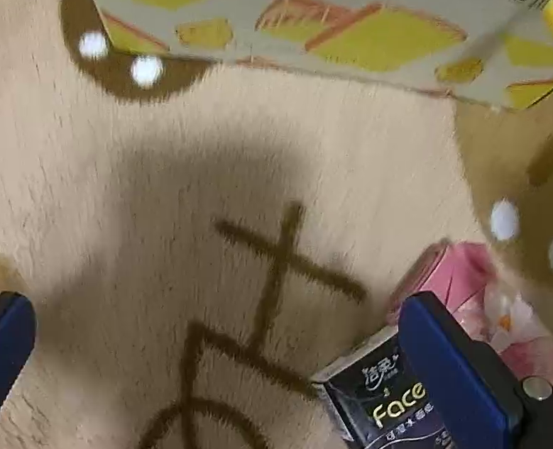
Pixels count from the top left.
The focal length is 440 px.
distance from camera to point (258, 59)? 20.4 centimeters
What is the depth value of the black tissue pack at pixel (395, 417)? 16.5 centimeters
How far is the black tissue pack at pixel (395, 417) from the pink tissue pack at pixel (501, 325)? 6.6 centimeters
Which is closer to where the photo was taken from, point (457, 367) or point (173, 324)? point (457, 367)
